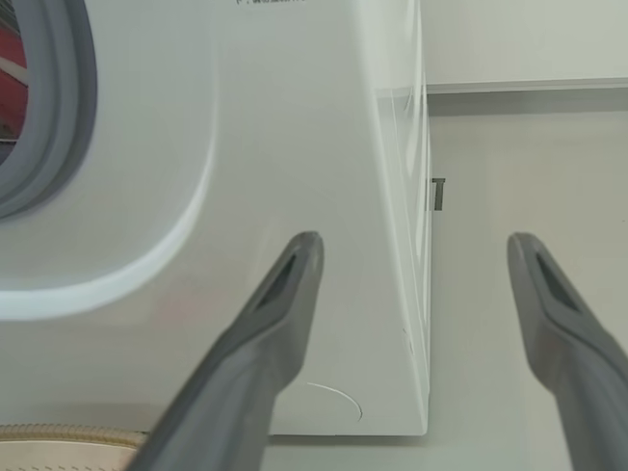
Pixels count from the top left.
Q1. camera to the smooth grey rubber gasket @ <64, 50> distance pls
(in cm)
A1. The camera is 22.4 centimetres from the smooth grey rubber gasket @ <64, 50>.

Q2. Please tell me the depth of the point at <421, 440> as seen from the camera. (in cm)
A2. Depth: 44.5 centimetres.

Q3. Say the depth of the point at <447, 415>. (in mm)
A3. That's 455 millimetres.

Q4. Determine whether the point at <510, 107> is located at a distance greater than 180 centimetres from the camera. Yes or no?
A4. no

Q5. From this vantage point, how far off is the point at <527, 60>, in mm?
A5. 731 millimetres, roughly.

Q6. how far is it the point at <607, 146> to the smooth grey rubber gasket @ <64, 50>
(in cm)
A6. 75.6 centimetres

